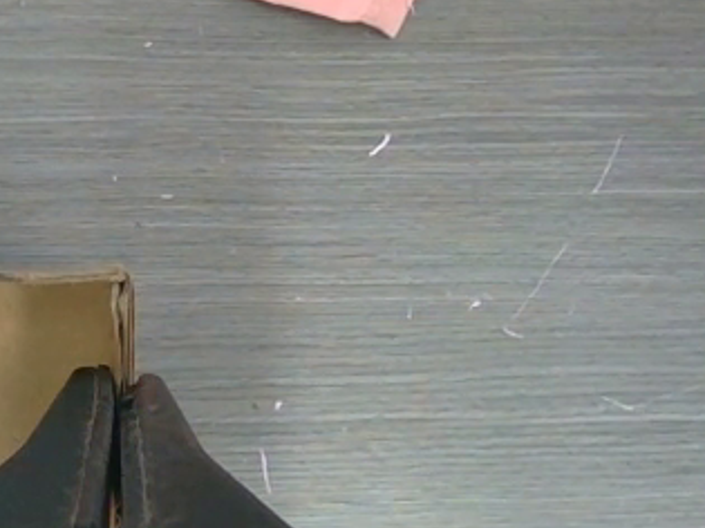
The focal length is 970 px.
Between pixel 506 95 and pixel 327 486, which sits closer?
pixel 327 486

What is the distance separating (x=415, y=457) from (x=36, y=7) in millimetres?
232

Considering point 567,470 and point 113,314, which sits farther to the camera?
point 567,470

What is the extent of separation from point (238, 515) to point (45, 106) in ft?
1.029

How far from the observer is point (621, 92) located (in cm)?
43.0

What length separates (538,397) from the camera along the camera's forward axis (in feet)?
1.293

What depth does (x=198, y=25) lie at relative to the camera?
1.287 ft

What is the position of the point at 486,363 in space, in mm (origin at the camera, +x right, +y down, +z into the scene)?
(49, 38, 392)

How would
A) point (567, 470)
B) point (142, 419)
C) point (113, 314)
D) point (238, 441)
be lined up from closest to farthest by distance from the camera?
point (142, 419) → point (113, 314) → point (238, 441) → point (567, 470)

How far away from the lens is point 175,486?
9.5cm

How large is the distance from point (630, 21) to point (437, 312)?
0.497 ft

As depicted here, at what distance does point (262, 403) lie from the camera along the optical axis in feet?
1.204

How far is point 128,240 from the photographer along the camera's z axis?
0.367 metres

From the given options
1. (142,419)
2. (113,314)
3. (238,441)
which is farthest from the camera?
(238,441)

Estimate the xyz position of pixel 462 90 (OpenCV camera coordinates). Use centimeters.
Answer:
(4.2, -7.0, 41.4)

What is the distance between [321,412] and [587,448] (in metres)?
0.102

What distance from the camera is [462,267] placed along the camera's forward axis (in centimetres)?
39.8

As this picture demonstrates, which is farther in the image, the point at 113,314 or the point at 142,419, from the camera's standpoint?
the point at 113,314

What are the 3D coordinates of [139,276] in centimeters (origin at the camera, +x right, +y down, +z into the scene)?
(-8.2, 0.5, 36.5)

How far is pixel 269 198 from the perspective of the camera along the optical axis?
1.262ft

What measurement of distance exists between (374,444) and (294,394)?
35 millimetres

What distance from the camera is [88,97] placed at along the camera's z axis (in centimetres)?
37.5

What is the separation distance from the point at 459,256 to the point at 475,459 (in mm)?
79
